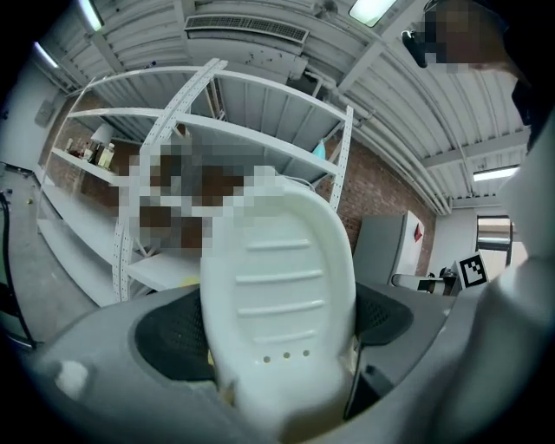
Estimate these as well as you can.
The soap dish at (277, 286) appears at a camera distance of 7.1 cm.
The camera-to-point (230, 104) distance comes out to 79.1 cm.
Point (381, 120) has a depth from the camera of 124.0 cm.
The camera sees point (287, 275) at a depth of 7.4 cm.
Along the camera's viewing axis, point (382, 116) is 118.6 cm out.
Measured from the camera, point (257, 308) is 6.6 cm away.
